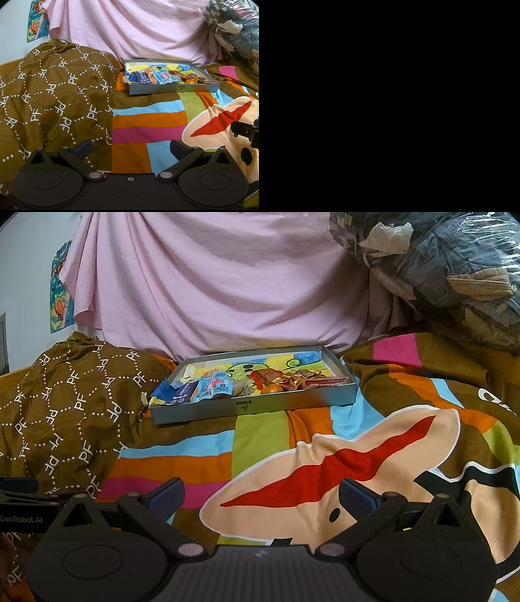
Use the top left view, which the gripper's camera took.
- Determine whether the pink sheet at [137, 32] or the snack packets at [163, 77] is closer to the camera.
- The snack packets
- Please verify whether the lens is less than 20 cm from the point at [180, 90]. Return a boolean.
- False
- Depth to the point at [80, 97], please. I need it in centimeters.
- 26 cm
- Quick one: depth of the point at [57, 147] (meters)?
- 0.19 m
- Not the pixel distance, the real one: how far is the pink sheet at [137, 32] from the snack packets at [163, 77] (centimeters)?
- 31 cm
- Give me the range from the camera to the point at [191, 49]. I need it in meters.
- 0.53 m
